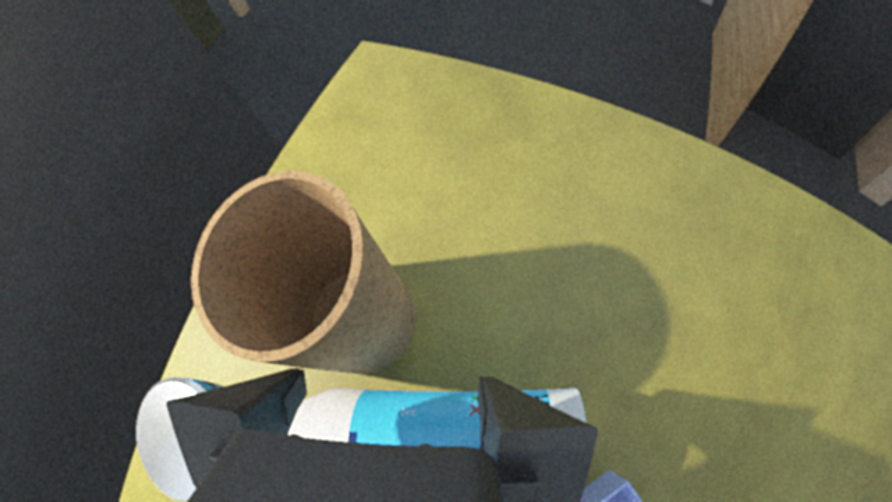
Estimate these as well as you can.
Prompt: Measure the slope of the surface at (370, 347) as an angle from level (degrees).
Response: 88

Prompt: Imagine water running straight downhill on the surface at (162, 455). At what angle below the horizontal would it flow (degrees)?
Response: 0

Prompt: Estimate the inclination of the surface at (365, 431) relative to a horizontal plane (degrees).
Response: 18

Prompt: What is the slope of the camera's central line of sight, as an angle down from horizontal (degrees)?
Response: 69

